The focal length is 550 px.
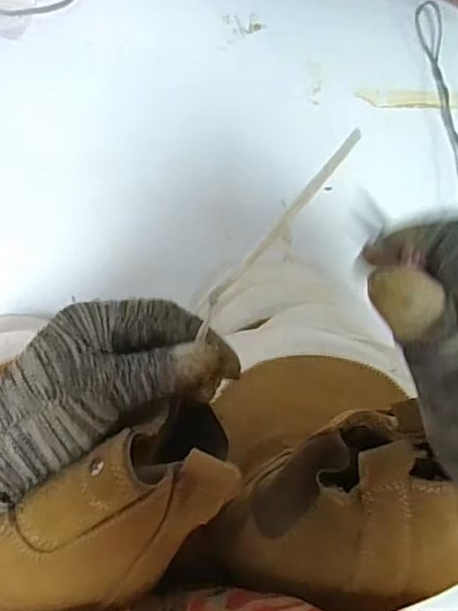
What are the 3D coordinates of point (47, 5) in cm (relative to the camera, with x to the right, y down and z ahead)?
(-21.4, -34.6, 64.8)

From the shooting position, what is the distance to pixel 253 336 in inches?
20.26

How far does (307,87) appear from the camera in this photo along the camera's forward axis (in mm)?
682

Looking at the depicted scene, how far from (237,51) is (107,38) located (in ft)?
0.501

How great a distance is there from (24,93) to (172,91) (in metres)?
0.168

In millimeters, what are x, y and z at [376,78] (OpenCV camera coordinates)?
(169, -263, 691)

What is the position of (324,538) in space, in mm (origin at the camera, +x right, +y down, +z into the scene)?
(49, 124, 291)

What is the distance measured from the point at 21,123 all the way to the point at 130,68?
14.3cm

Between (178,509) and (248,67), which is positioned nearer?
(178,509)

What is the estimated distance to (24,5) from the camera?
641mm

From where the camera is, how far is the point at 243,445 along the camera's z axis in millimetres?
379

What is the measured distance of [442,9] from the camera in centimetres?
71.2

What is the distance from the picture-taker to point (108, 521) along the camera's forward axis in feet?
0.794

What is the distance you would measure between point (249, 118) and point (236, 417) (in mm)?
399

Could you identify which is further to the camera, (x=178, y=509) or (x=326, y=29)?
(x=326, y=29)

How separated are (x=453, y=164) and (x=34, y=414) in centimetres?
59.5

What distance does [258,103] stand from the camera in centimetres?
67.2

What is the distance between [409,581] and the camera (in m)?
0.310

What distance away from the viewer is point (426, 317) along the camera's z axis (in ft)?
0.692

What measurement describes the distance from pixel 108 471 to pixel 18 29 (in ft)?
1.927
